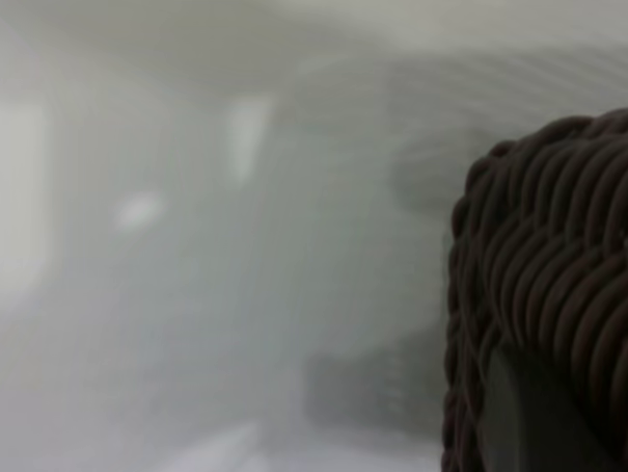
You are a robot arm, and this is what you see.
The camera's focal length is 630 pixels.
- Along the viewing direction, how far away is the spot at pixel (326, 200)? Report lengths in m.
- roughly 0.199 m
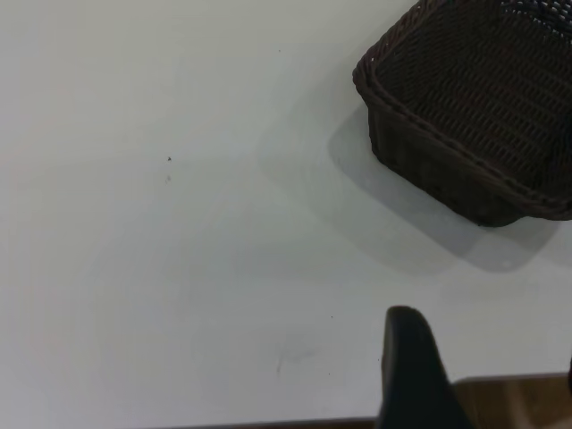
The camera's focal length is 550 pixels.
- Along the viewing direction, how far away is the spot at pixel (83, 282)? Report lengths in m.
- roughly 0.445 m
